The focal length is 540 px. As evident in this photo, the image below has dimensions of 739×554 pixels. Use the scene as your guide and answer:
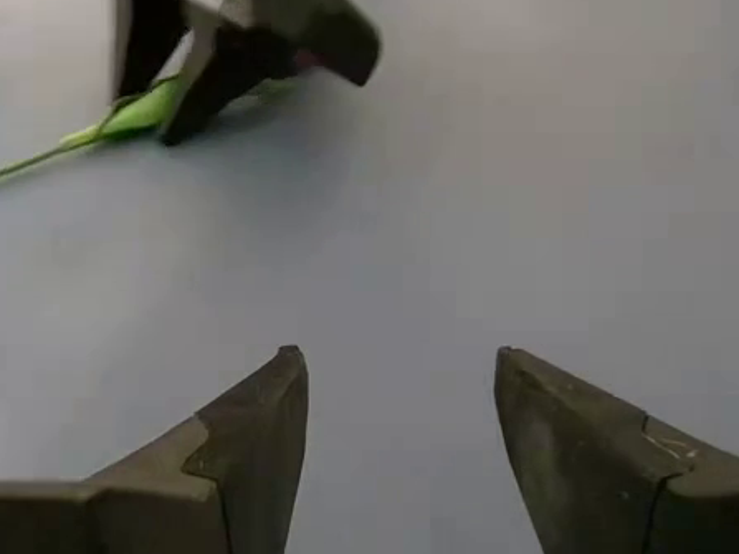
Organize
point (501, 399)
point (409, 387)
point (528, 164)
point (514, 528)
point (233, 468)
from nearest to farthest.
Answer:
point (233, 468)
point (501, 399)
point (514, 528)
point (409, 387)
point (528, 164)

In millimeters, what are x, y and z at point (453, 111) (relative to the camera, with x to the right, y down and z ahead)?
(45, -89, 289)

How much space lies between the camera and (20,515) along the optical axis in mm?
35

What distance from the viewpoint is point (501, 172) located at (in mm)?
258

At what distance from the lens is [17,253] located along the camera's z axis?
0.232 m

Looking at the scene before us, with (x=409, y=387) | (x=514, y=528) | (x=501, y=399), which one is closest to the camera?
(x=501, y=399)

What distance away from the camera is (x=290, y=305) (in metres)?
0.212

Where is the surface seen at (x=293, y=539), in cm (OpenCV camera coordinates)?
(-2.3, 7.8, 15.8)

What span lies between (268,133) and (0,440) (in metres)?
0.183

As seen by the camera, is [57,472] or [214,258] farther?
[214,258]

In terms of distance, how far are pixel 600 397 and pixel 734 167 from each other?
237mm

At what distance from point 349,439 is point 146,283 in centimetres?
10.9

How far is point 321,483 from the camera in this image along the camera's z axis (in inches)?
6.62

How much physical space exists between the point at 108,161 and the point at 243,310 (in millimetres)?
127

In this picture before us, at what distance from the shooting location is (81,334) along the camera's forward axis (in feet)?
0.672

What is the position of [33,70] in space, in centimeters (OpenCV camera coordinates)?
(-21.2, -13.0, 32.9)

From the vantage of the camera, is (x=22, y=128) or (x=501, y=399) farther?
(x=22, y=128)

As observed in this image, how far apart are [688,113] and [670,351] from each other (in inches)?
6.20

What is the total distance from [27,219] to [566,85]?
11.40 inches

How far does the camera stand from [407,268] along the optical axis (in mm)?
222

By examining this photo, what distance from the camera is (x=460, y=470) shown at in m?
0.170

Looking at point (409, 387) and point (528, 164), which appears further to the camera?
point (528, 164)

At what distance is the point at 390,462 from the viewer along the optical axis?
172 millimetres
